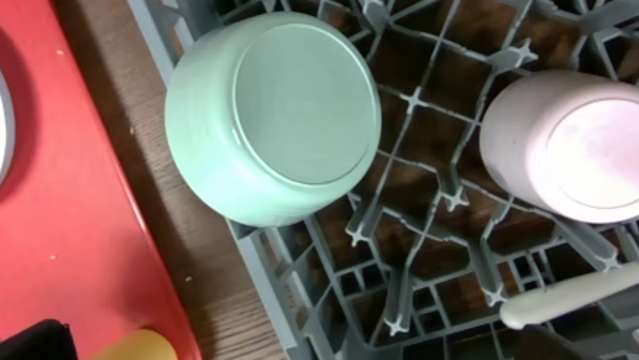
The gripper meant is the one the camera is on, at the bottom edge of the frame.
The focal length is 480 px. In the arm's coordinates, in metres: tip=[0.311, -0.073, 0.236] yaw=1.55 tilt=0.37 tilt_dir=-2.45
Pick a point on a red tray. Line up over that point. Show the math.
Red tray: pixel (48, 255)
Going straight down, the gripper lands at: (378, 172)
Error right in the image ~ -0.287 m
Error up in the image ~ -0.090 m
Image right, in the arm's axes = (cos(yaw), sin(yaw)) = (cos(1.55), sin(1.55)) = (0.021, 1.000)
Image up, in the arm's axes = (-sin(yaw), cos(yaw)) = (-1.000, 0.021)
Move = error right * image right + error up * image up = -0.287 * (0.021, 1.000) + (-0.090) * (-1.000, 0.021) = (0.084, -0.289) m
New position = tip + move = (0.311, -0.073) + (0.084, -0.289) = (0.395, -0.362) m
Length of the move = sqrt(0.084**2 + (-0.289)**2) = 0.301 m
Lined up before the move (within 0.02 m)? 0.301 >= 0.02, so no
